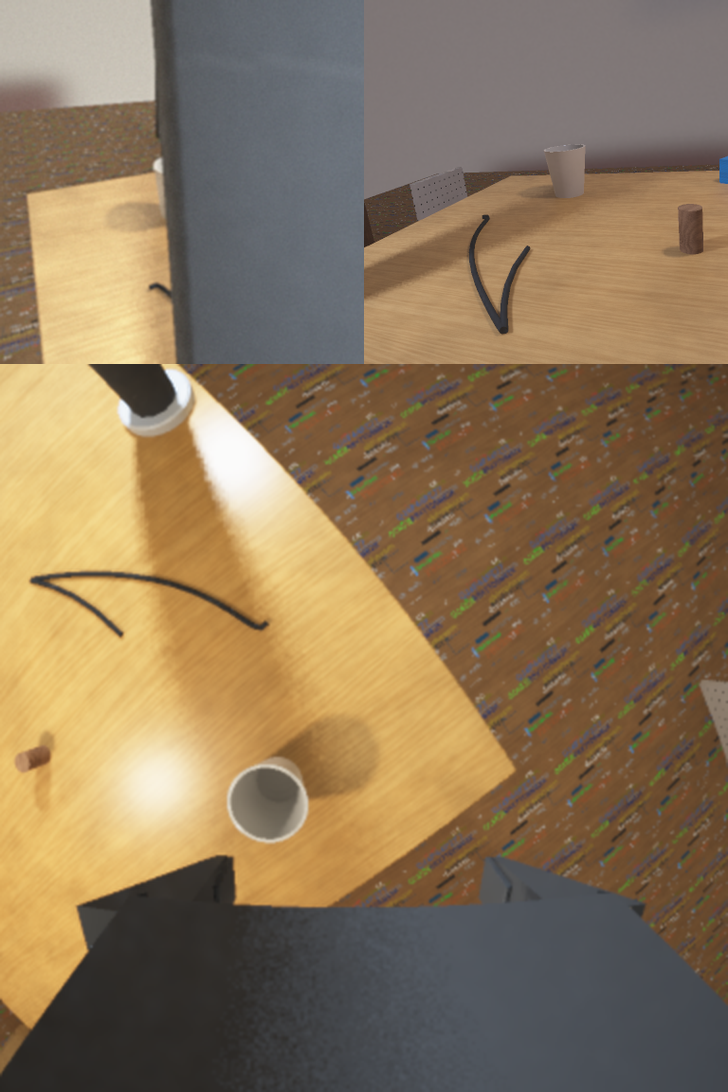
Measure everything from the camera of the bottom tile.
Q: Report fingertip-to-cup at 268,800 range.
A) 37.5 centimetres
B) 23.3 centimetres
C) 97.6 centimetres
D) 60.5 centimetres
A: A
